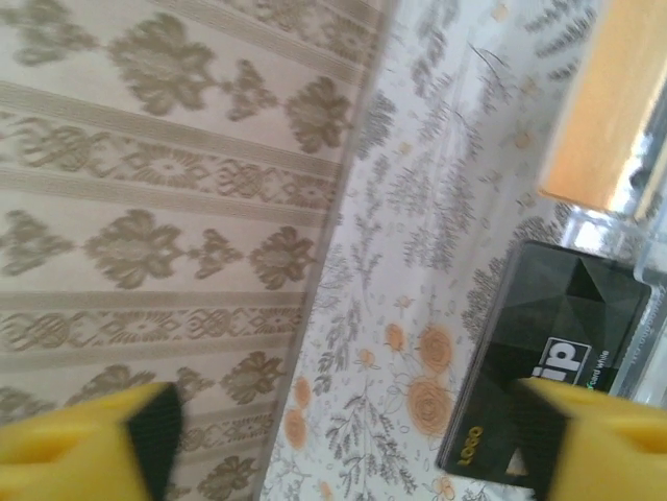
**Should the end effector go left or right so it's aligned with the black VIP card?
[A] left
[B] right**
B

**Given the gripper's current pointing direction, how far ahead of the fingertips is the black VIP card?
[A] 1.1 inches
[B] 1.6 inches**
B

